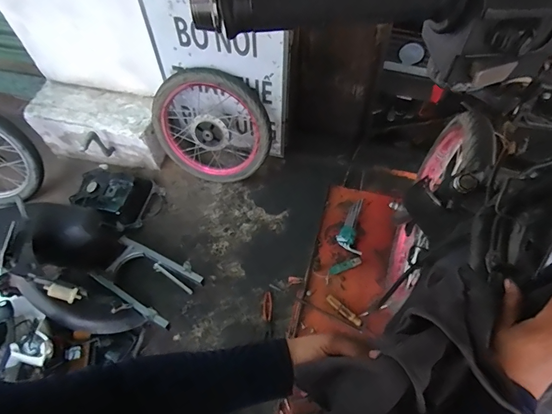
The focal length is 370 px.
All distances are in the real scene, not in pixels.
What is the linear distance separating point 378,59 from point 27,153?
5.182ft

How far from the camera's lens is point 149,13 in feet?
4.577

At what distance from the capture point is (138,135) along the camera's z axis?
1649mm

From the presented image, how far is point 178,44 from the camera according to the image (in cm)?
145.1

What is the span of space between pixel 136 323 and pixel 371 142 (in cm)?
141.5

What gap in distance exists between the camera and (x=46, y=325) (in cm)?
128.3

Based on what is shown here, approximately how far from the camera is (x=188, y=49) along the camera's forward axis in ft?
4.791

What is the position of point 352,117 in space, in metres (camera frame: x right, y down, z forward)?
(0.389, -0.455, 1.887)

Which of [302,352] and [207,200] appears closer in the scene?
[302,352]

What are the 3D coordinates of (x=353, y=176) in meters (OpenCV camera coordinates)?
(0.387, -0.155, 1.857)

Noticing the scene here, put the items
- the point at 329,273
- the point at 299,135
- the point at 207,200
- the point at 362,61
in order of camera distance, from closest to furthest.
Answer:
the point at 329,273, the point at 362,61, the point at 207,200, the point at 299,135

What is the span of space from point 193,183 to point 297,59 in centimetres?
76.3

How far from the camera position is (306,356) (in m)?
0.434

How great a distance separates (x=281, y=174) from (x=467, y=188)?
1354 millimetres

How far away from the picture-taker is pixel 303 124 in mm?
1947

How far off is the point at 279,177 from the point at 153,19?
0.861 metres

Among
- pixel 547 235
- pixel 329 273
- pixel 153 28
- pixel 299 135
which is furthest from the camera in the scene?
pixel 299 135

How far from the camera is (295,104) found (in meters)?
1.830

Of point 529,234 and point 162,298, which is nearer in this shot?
point 529,234

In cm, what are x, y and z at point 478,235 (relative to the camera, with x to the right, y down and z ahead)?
(25.8, 3.7, 47.1)

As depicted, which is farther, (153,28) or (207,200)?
(207,200)

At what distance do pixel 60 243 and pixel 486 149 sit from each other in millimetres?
1475

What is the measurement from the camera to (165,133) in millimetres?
1701
